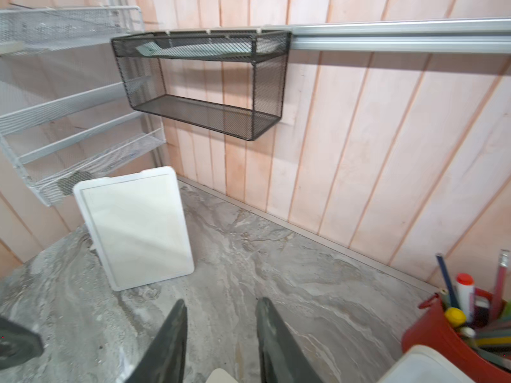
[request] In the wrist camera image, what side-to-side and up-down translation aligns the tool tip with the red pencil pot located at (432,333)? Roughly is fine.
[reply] right: 272 millimetres, then down: 196 millimetres
